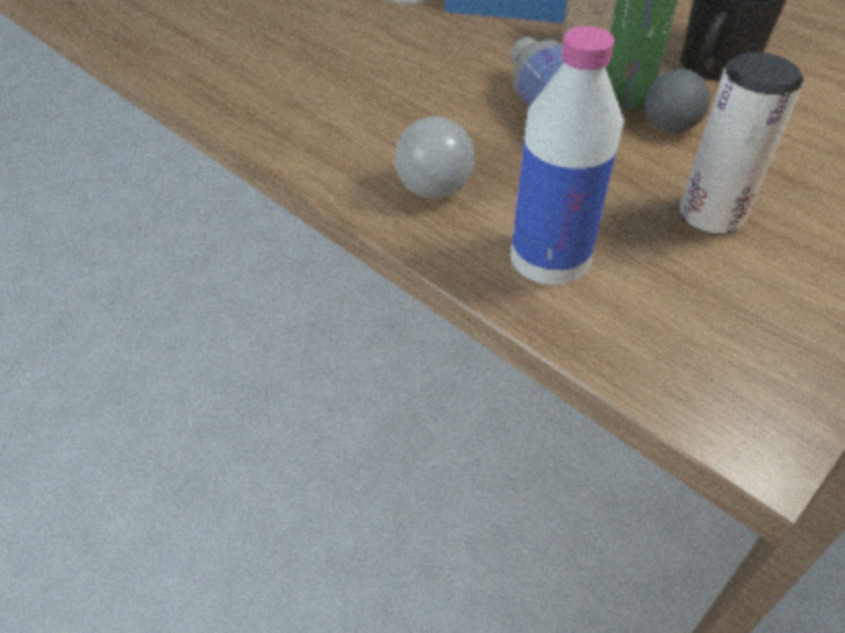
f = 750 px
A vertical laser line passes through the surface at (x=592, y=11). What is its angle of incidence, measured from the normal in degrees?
90
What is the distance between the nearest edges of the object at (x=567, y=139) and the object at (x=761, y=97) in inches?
3.5
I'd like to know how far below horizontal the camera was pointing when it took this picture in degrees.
47
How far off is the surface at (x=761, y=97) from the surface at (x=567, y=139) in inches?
5.9
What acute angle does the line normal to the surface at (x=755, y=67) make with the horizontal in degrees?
90
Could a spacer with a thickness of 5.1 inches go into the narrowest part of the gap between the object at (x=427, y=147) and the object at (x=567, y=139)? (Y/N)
N
